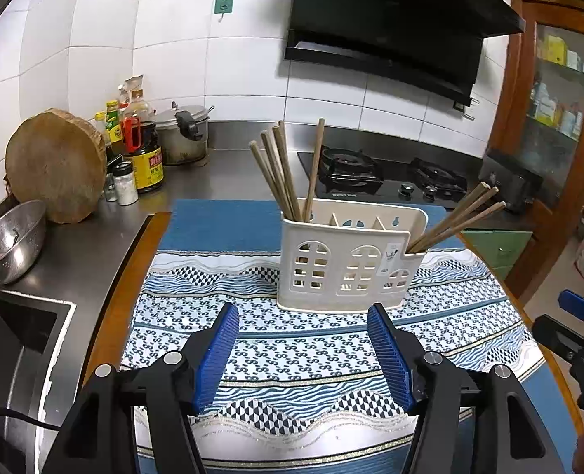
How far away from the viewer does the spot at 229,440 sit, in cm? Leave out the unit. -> 19.5
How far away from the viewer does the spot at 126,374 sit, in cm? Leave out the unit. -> 6.6
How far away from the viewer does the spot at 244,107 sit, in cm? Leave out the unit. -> 91.5
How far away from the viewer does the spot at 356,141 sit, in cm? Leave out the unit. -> 102.8
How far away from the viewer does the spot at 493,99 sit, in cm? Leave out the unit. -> 92.8
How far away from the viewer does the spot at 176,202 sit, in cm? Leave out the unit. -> 53.2
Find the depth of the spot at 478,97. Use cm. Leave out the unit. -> 92.8
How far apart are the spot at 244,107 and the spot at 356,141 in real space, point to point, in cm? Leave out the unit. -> 49.4
